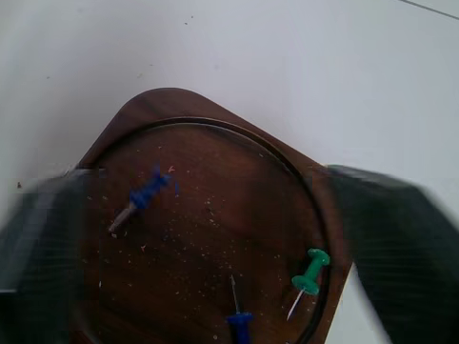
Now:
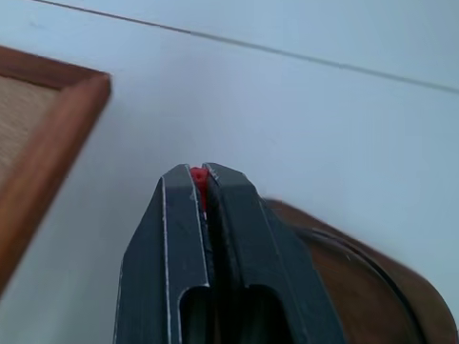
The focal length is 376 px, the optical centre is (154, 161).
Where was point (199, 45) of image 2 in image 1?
out of view
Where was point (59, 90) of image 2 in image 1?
out of view
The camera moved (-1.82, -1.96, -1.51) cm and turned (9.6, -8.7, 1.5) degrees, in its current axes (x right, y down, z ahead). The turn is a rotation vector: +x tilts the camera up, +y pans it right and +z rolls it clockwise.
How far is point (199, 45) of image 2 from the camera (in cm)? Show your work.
In image 1: out of view, so can't triangulate
Estimated depth: about 20.9 cm
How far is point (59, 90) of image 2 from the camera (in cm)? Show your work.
In image 1: out of view, so can't triangulate
Estimated depth: about 18.1 cm
